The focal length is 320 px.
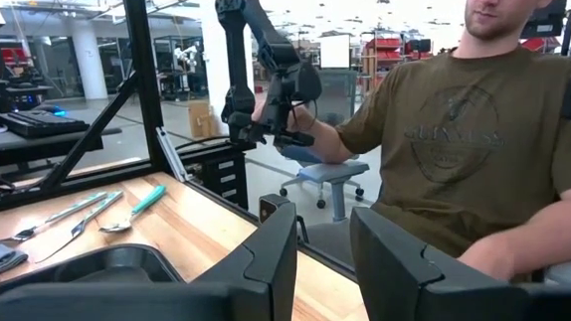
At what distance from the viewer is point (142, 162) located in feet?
2.489

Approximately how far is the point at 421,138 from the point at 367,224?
528 millimetres

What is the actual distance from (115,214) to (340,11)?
3979mm

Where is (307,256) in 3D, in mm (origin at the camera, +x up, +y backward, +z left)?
(-121, -403, -28)

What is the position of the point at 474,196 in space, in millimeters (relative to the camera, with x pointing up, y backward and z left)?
(-58, -509, -305)

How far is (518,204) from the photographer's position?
482mm

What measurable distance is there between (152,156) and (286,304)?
2.408ft

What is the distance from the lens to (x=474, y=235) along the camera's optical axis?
511 mm

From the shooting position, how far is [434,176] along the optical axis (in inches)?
21.55

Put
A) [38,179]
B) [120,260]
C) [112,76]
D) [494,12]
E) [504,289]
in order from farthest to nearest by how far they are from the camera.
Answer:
[112,76]
[38,179]
[494,12]
[120,260]
[504,289]

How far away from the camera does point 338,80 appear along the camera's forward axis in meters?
2.712

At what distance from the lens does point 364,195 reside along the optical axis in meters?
2.516

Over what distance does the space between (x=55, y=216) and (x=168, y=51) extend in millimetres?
4189

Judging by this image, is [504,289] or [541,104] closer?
[504,289]

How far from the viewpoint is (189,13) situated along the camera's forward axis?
4195mm

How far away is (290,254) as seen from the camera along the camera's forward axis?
8.2cm

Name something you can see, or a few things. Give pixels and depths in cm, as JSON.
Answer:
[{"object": "person", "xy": [471, 149], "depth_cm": 50.5}]

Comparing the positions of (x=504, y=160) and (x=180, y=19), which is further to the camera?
(x=180, y=19)
